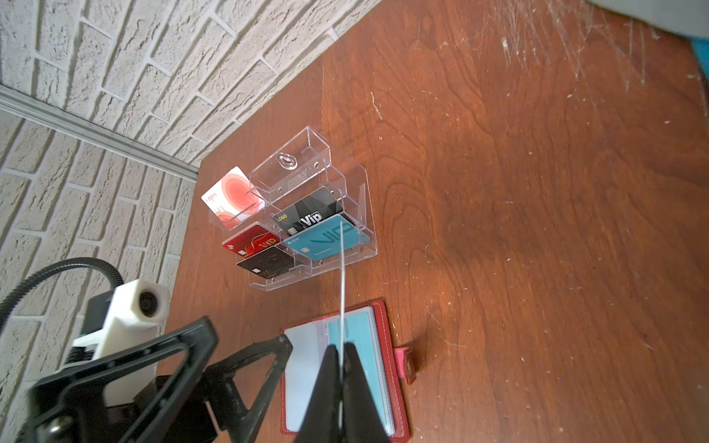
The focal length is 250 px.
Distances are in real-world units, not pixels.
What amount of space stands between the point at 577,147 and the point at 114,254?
2.865ft

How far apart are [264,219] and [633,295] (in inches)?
11.86

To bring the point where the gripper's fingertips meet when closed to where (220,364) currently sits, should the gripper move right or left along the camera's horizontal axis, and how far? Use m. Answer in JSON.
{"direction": "left", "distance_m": 0.100}

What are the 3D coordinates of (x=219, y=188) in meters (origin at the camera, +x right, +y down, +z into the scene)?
(-0.153, -0.033, 0.319)

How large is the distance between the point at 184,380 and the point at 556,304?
0.735ft

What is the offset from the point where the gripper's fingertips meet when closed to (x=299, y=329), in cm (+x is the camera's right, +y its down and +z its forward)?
(-4.8, 7.8, 20.7)

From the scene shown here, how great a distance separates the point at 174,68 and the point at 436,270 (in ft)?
1.97

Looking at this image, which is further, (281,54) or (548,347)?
(281,54)

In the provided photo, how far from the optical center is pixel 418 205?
0.25 metres

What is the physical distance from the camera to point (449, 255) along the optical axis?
0.22m

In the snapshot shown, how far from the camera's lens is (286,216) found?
0.920ft

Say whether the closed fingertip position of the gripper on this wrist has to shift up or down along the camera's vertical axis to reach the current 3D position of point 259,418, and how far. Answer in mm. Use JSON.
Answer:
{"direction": "down", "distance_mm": 95}

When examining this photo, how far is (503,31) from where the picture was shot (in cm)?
24.2

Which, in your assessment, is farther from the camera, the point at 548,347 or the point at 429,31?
the point at 429,31

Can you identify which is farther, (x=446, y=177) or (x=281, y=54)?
(x=281, y=54)

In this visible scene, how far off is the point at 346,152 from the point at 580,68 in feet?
0.77

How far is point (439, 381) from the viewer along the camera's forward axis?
19.9 centimetres

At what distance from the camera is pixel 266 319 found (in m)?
0.36

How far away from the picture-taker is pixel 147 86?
0.54 meters

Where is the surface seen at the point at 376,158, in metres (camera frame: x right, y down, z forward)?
(0.045, -0.066, 0.305)

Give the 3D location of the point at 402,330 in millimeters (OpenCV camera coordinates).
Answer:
(57, 99, 228)

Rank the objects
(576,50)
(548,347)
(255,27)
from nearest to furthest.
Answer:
(548,347) → (576,50) → (255,27)

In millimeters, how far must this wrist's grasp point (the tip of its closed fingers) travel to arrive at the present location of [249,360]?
150

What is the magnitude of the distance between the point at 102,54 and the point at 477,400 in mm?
754

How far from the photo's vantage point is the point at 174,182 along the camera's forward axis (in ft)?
2.55

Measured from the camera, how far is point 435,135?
26.2 cm

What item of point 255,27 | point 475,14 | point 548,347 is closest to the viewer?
point 548,347
